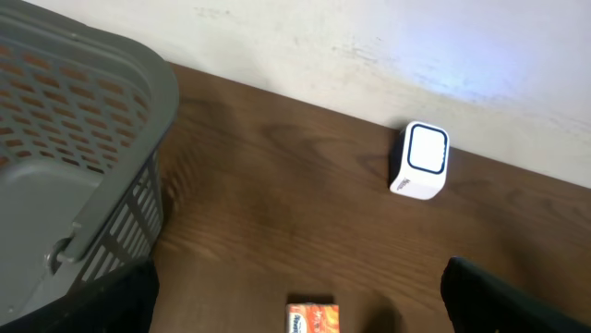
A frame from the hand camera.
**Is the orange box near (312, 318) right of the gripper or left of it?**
right

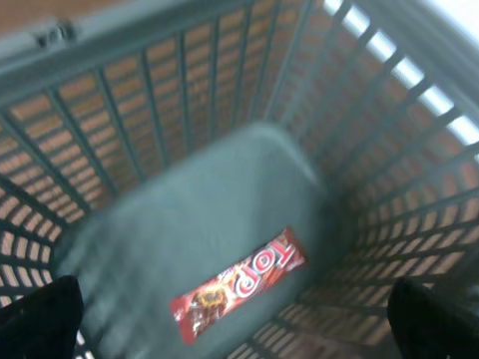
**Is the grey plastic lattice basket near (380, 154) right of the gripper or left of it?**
right

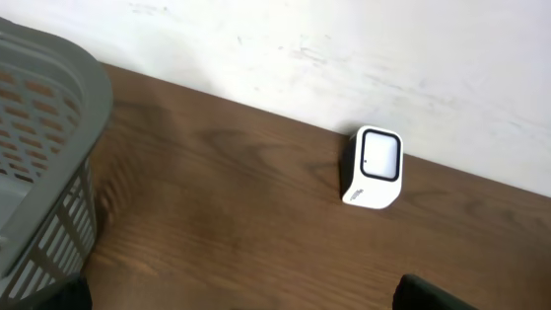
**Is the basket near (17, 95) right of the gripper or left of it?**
left

